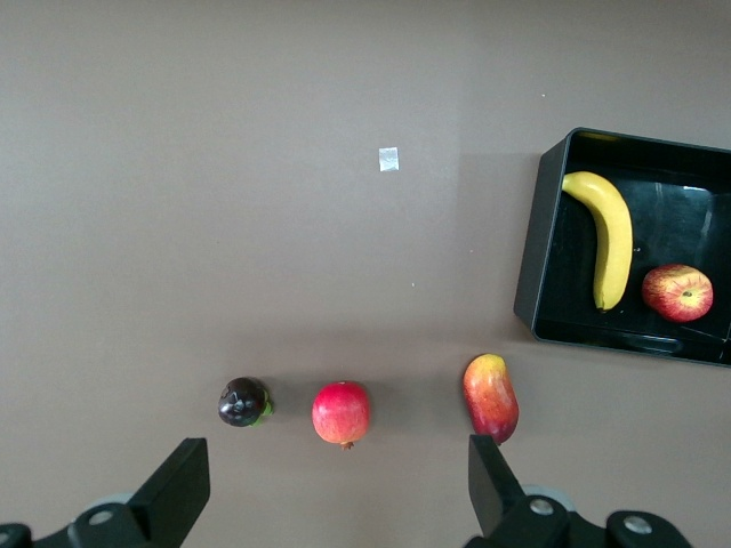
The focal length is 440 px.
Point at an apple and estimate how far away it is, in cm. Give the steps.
Location: (676, 290)
Endpoints: (677, 264), (677, 322)
Span in pixels = 322 - 264 = 58 px
Real span ≈ 7.2 cm
Distance = focal length * real span / span in pixels = 440 * 7.2 / 58 = 54.6 cm
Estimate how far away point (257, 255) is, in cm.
59.4
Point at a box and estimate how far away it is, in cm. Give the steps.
Location: (674, 185)
Endpoints: (620, 349), (649, 139)
Span in pixels = sqrt((649 - 620)^2 + (349 - 139)^2) = 212 px
Real span ≈ 26.6 cm
Distance = focal length * real span / span in pixels = 440 * 26.6 / 212 = 55.2 cm
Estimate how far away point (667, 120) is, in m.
0.57
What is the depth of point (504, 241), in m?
0.59
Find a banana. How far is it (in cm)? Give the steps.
Location: (587, 187)
Endpoints: (587, 171), (622, 293)
Span in pixels = sqrt((622 - 587)^2 + (293 - 171)^2) = 127 px
Real span ≈ 16.2 cm
Distance = focal length * real span / span in pixels = 440 * 16.2 / 127 = 56.1 cm
